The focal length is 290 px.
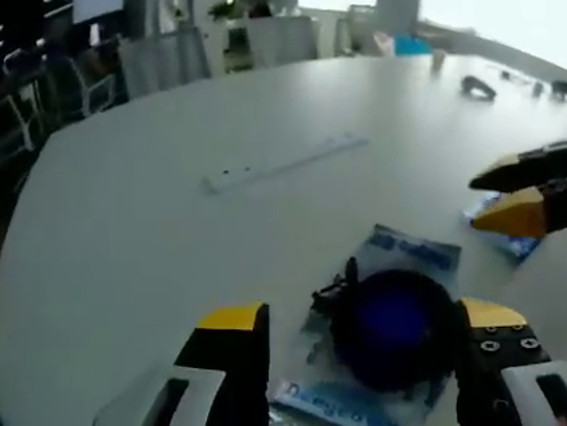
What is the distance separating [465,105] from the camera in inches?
24.68

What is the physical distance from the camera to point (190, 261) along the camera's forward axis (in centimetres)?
30.6

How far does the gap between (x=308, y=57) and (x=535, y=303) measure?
1617 millimetres

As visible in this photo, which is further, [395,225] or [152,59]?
[152,59]

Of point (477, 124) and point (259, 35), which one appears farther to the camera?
point (259, 35)

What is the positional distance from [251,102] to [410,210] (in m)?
0.470

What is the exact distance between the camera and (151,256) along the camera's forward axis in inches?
12.36

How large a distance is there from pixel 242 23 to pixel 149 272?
3339mm

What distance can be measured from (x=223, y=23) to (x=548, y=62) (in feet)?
10.990

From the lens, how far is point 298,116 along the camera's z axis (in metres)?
0.570

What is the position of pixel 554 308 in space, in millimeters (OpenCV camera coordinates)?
(281, 119, 193)

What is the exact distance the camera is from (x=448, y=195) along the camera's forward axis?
35.4cm

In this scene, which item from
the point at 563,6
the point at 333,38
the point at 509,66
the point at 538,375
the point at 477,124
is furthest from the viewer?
the point at 333,38

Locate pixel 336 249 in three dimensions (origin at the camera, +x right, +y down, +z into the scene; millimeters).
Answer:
(57, 40, 305)

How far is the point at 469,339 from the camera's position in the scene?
0.073 meters

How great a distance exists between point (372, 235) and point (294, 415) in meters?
0.198

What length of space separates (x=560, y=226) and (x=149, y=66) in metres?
1.404

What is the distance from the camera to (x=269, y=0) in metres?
4.042

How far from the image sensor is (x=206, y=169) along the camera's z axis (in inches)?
17.22

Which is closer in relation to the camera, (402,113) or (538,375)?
(538,375)

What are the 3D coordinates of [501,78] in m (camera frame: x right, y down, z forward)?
(0.996, -0.629, 0.936)

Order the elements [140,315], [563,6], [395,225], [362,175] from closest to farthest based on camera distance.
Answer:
[140,315] < [395,225] < [362,175] < [563,6]

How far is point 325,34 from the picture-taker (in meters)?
3.254
